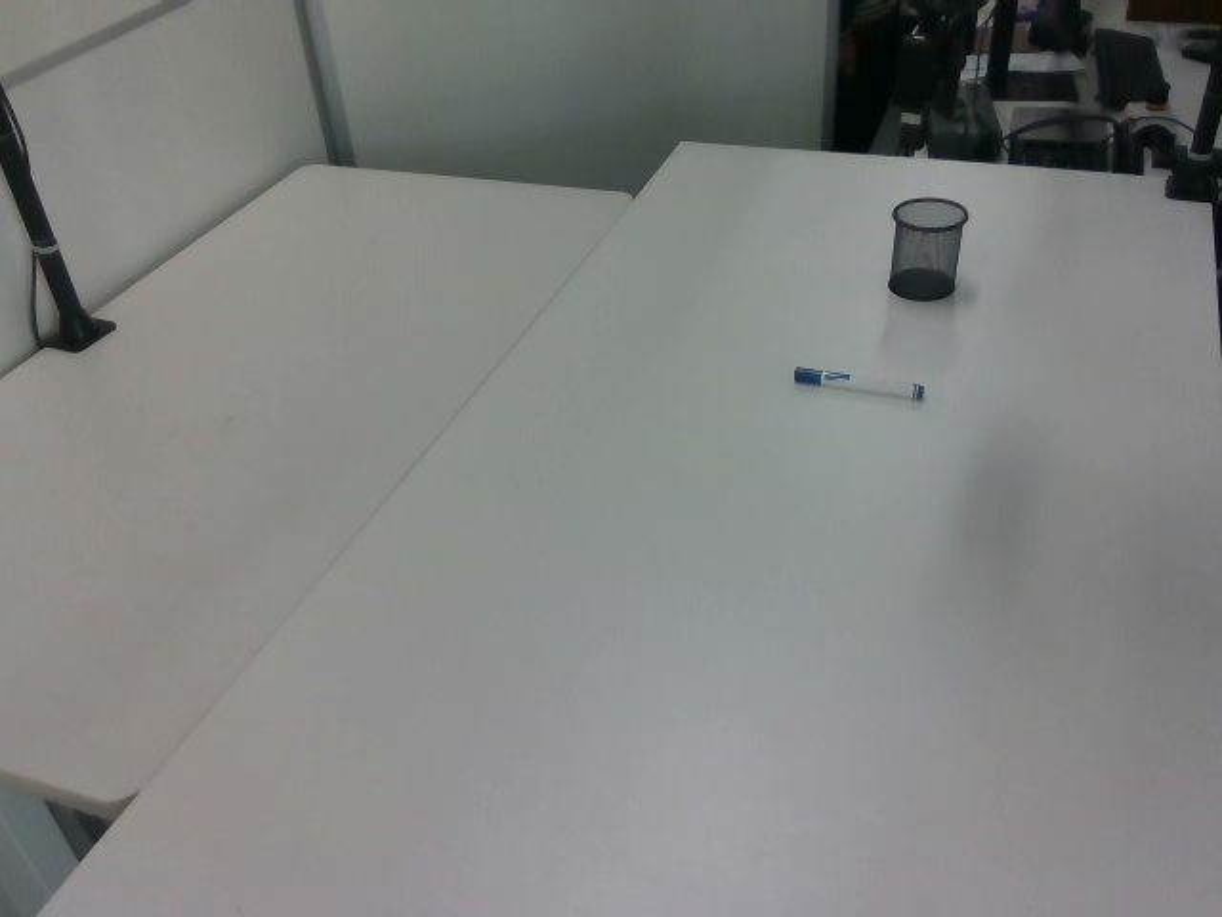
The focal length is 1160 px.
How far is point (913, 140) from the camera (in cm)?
101.8
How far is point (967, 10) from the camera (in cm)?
96.2
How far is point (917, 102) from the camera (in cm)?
98.2
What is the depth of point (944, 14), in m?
0.964
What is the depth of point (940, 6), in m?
0.961
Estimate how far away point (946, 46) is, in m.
0.992
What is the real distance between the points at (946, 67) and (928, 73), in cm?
3.5
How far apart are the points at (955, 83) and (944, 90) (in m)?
0.013
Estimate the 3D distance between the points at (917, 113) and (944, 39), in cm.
6.3
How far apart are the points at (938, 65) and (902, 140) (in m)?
0.067
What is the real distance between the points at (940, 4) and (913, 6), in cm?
2.4
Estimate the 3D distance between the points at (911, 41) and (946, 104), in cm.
14.3
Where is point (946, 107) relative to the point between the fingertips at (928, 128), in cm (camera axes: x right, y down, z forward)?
2.3, -2.7, 2.6
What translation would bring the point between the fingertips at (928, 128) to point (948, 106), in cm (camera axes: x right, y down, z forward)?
2.4, -2.8, 2.4
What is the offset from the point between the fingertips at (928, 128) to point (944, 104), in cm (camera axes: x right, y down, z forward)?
2.1, -3.0, 2.4
